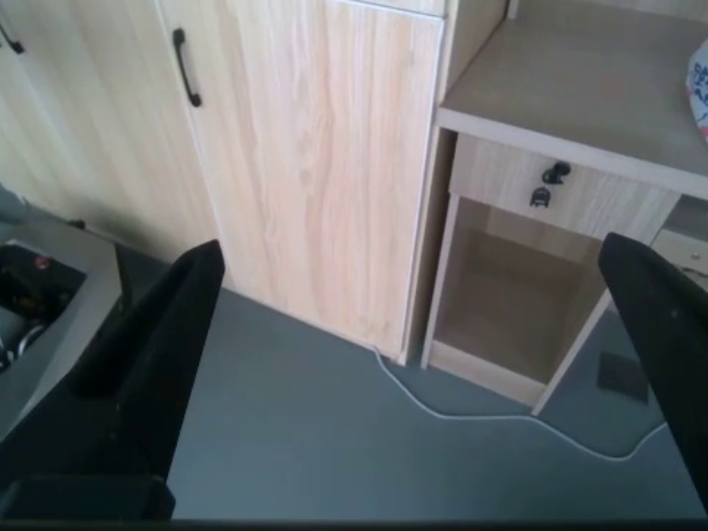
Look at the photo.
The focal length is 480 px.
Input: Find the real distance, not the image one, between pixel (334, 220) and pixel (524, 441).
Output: roughly 612 mm
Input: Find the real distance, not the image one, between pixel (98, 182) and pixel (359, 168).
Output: roughly 671 mm
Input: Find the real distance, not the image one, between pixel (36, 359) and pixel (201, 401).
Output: roughly 318 mm
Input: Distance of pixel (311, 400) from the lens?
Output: roughly 1057 mm
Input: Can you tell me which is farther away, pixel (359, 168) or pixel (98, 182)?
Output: pixel (98, 182)
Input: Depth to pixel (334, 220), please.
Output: roughly 843 mm
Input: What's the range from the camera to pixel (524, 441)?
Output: roughly 1005 mm
